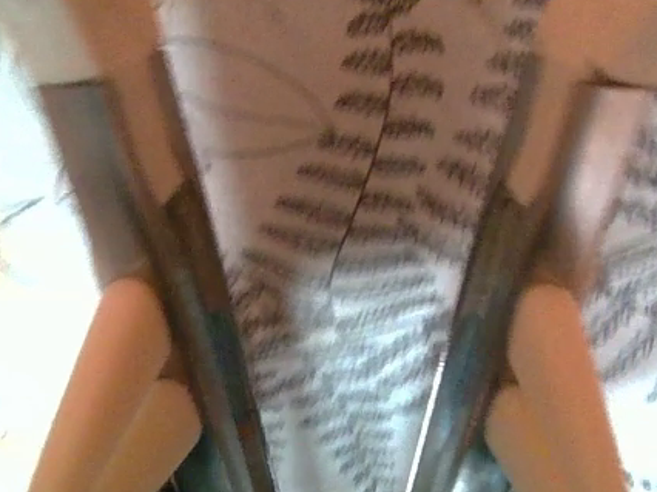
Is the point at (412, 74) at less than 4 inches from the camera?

yes

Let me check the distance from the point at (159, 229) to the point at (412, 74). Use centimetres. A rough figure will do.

approximately 3 centimetres

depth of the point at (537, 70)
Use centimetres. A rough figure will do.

approximately 7 centimetres

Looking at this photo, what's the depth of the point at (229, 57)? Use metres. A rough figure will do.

approximately 0.07 metres

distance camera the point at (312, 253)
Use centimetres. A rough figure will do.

approximately 9 centimetres

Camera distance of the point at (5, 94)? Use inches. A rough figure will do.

approximately 3 inches

